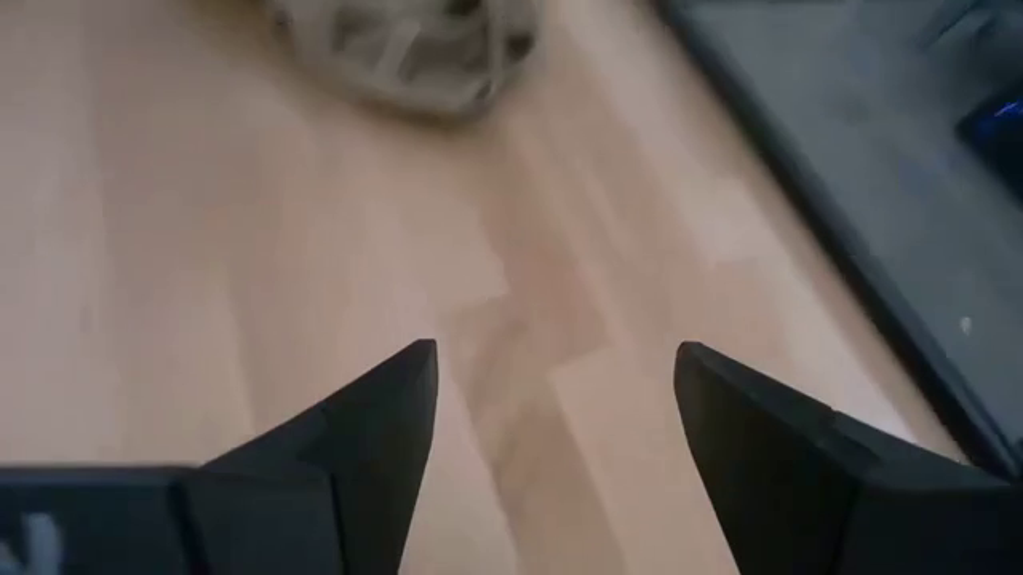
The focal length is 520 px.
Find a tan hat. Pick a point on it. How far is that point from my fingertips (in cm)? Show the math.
Where the fingertips would meet: at (559, 373), depth ≈ 10.9 cm
Tan hat: at (424, 55), depth ≈ 34.5 cm
Ahead = object depth − fingertip depth = 34.5 − 10.9 = 23.6 cm
Right of the fingertips ≈ -6.7 cm
Down from the fingertips ≈ -17.2 cm
Total distance = √(ahead² + right² + down²) = √(23.6² + (-6.7)² + (-17.2)²) = 30.0 cm
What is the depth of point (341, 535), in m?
0.061
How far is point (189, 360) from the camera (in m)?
0.236
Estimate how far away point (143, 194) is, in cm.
26.8
